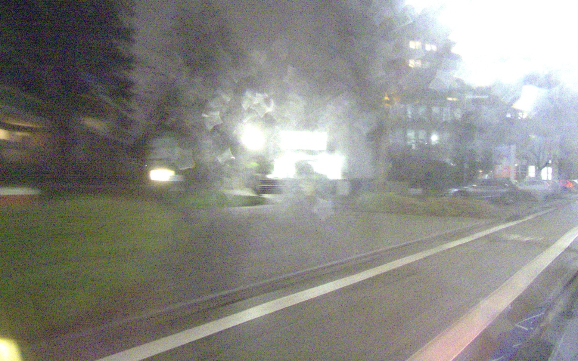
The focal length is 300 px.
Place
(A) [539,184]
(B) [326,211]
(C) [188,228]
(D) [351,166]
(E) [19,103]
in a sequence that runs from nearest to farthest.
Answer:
(C) [188,228] → (B) [326,211] → (E) [19,103] → (A) [539,184] → (D) [351,166]

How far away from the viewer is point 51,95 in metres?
14.6

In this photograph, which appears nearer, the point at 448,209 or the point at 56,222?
the point at 56,222

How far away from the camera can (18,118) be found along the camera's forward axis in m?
16.0

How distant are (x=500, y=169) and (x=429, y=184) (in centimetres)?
609

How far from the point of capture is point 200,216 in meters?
9.64

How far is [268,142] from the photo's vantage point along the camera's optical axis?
5733 cm

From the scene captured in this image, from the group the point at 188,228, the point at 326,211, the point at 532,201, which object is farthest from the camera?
the point at 532,201

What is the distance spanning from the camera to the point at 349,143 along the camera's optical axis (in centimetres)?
3569

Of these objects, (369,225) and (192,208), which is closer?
(369,225)

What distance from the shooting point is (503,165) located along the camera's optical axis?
21996 mm

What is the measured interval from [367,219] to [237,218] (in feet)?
14.1

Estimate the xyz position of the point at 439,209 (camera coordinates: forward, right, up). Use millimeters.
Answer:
(12605, 6487, -1311)

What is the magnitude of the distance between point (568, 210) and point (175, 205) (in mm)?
18403

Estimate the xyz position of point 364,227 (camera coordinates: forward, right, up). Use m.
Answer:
(8.72, 2.30, -1.41)

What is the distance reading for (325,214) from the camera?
10.8 m

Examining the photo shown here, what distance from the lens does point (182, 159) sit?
2179cm

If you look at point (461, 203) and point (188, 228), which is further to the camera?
point (461, 203)

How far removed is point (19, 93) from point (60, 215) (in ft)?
52.3

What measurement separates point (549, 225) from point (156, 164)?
48.9ft

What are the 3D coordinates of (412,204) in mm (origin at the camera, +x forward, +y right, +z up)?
(12118, 5180, -1082)

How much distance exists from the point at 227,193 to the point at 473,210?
43.4ft

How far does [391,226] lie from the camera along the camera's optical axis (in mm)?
8946
